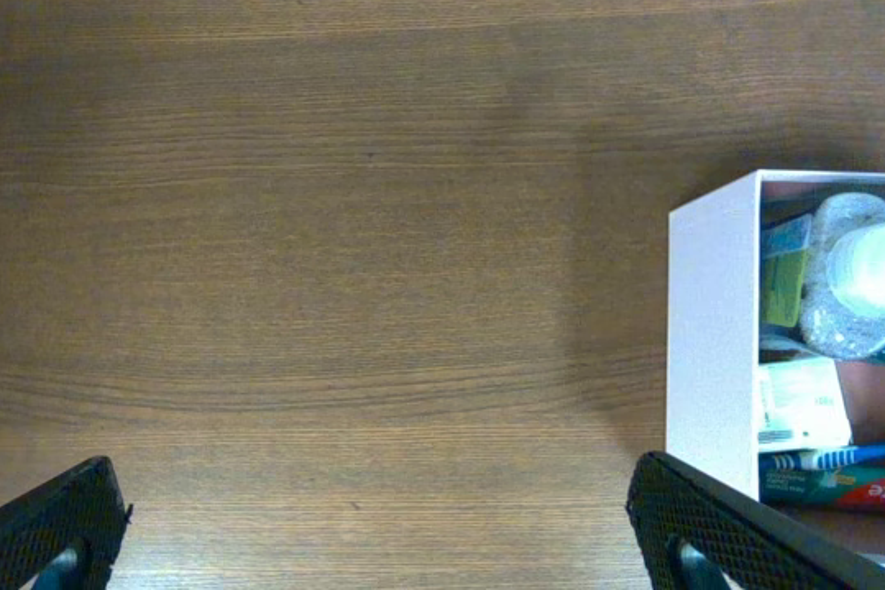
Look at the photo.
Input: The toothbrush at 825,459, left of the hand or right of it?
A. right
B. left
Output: A
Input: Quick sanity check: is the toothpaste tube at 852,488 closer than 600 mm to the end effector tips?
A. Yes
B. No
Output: A
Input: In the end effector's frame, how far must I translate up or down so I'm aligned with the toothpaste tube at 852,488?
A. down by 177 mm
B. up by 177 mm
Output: A
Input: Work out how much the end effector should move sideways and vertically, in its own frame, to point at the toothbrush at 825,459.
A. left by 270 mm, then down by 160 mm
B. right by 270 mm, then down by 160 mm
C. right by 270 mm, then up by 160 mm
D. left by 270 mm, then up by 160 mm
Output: B
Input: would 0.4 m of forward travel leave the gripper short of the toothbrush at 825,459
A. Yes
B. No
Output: B
